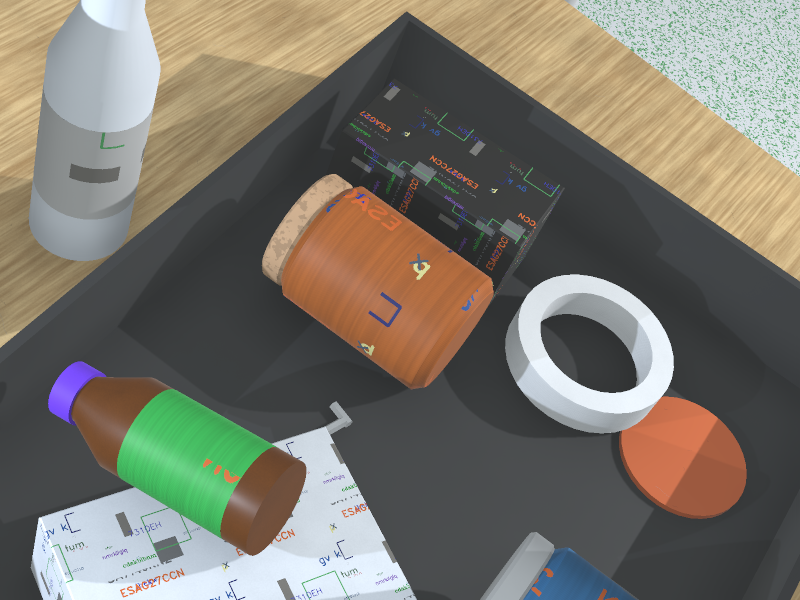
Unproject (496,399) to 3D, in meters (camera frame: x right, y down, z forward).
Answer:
(0.060, 0.062, 0.836)

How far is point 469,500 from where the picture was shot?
78.7 centimetres

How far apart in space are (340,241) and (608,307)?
20.3 cm

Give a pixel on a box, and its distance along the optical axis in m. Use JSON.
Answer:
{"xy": [446, 180], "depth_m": 0.828}

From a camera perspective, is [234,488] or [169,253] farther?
[169,253]

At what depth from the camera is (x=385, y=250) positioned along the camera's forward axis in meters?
0.775

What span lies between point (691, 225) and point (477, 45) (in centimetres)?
24.8

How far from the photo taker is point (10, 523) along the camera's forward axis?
699mm

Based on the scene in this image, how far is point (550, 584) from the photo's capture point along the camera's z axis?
66.5cm

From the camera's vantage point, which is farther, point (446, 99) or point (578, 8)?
point (578, 8)

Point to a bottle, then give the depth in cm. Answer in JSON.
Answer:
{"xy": [182, 454], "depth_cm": 64.0}

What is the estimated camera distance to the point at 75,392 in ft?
2.199

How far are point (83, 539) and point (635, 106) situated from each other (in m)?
0.585

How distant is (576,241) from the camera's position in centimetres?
93.6

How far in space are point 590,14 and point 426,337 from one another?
1890mm

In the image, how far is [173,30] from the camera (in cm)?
95.0

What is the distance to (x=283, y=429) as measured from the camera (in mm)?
779

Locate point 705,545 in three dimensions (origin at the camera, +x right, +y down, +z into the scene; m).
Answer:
(0.185, 0.149, 0.816)

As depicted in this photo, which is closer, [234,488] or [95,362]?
[234,488]
